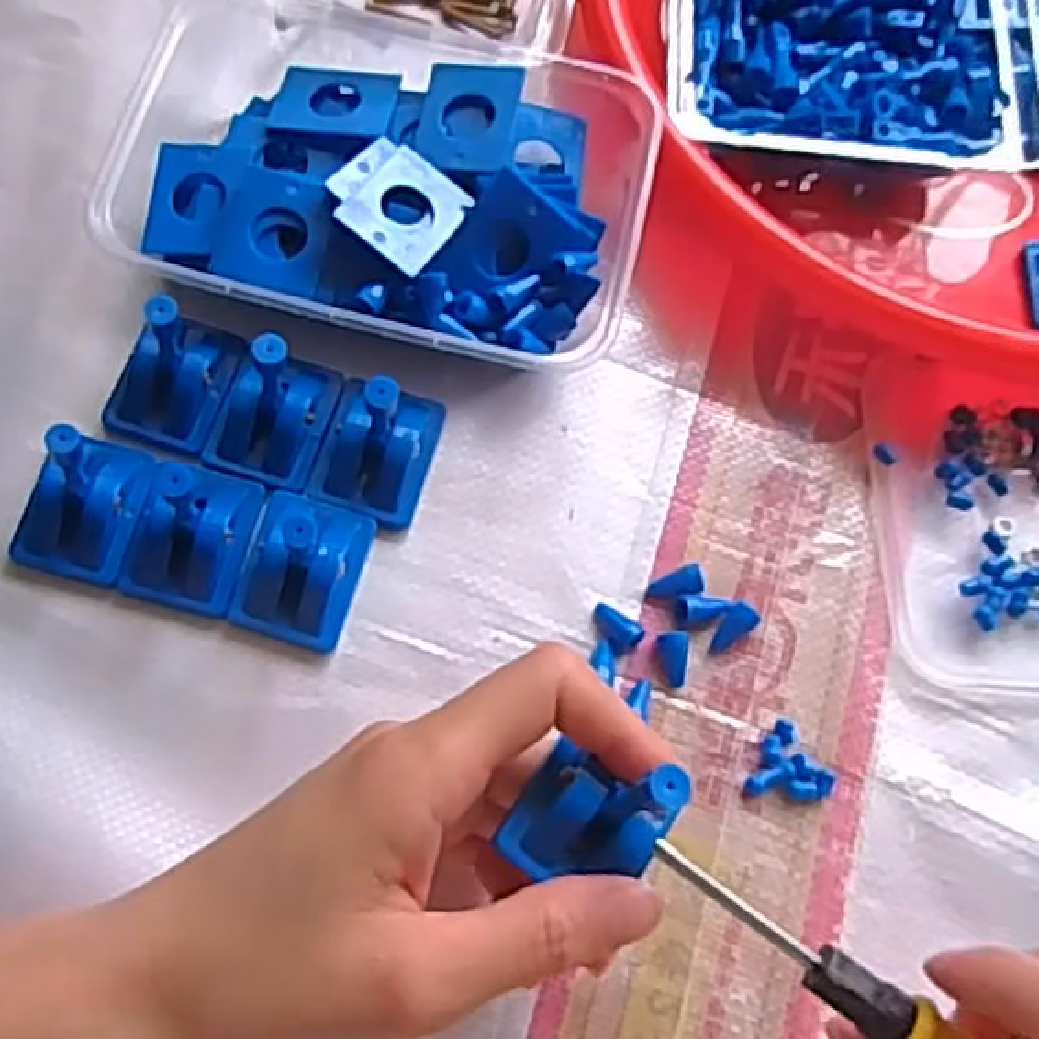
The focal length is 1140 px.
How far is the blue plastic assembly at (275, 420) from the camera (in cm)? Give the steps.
Opposite edges: (281, 337), (230, 473)
Real size ~ 4.3 cm
Apparent size = sqrt((281 - 230)**2 + (473 - 337)**2) = 145 px
Distance from the camera = focal length * real size / apparent size = 1140 * 4.3 / 145 = 33.8 cm
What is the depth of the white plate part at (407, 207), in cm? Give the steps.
Opposite edges: (345, 163), (447, 243)
Real size ~ 4.1 cm
Apparent size = sqrt((447 - 345)**2 + (243 - 163)**2) = 130 px
Distance from the camera = focal length * real size / apparent size = 1140 * 4.1 / 130 = 36.0 cm
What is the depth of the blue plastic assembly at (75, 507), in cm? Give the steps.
Opposite edges: (106, 441), (60, 580)
Real size ~ 4.3 cm
Apparent size = sqrt((106 - 60)**2 + (580 - 441)**2) = 146 px
Distance from the camera = focal length * real size / apparent size = 1140 * 4.3 / 146 = 33.6 cm
